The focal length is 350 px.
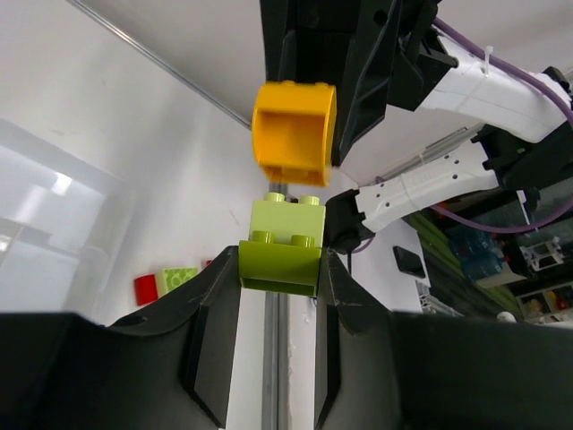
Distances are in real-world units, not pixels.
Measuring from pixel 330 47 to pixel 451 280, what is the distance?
13.289ft

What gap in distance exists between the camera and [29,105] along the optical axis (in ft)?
1.318

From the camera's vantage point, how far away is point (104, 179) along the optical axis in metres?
0.404

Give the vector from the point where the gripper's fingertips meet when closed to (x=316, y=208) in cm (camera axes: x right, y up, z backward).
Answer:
(1.9, 2.1, -0.2)

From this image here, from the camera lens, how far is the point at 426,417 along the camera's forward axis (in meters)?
0.032

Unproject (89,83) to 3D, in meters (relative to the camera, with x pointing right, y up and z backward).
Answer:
(-0.270, 0.184, -0.475)

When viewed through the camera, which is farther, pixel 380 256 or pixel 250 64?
pixel 380 256

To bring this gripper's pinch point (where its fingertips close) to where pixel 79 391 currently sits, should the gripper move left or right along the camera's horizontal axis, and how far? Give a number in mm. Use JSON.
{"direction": "left", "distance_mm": 20}

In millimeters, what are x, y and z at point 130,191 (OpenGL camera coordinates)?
(-188, 33, -422)

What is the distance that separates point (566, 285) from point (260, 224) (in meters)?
5.476

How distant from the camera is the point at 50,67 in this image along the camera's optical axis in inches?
17.44

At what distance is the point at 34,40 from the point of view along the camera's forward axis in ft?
1.455

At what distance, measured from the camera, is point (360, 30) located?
186 millimetres

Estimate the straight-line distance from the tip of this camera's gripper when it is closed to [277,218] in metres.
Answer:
0.017

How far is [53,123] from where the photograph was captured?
0.414m

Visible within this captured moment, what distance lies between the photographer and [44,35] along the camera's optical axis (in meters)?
0.458

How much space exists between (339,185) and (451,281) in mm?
3405

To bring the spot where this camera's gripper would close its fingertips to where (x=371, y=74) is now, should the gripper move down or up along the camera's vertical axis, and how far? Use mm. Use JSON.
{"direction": "up", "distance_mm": 104}

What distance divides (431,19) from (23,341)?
0.332 meters

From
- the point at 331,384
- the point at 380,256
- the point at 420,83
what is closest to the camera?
the point at 331,384

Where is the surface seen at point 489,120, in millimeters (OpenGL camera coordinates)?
(224, 108, -385)

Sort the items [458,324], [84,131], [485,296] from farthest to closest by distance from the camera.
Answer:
[485,296]
[84,131]
[458,324]

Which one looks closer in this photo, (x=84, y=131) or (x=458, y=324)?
(x=458, y=324)

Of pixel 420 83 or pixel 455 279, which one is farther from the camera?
pixel 455 279

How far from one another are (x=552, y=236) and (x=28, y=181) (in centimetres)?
535.1

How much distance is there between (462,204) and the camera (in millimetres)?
4225

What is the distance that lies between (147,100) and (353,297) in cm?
54.5
